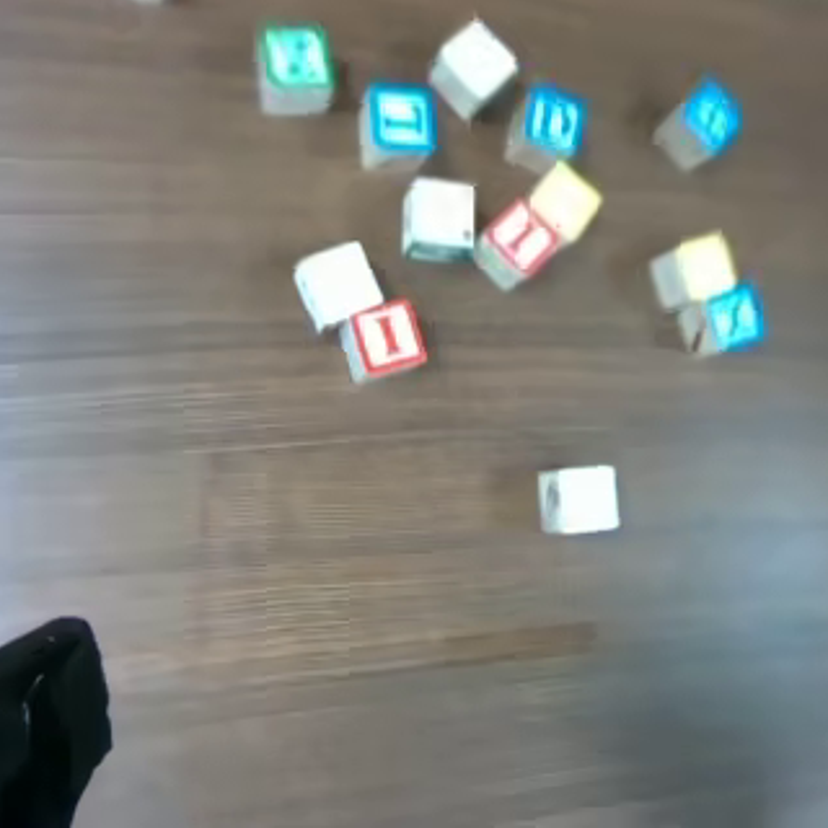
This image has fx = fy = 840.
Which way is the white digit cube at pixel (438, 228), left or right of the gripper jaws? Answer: I'm going with left.
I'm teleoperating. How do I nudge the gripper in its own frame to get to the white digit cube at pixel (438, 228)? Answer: Move 3.9 cm left, 4.8 cm down and 32.5 cm forward.
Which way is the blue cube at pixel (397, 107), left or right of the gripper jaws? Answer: I'm going with left.
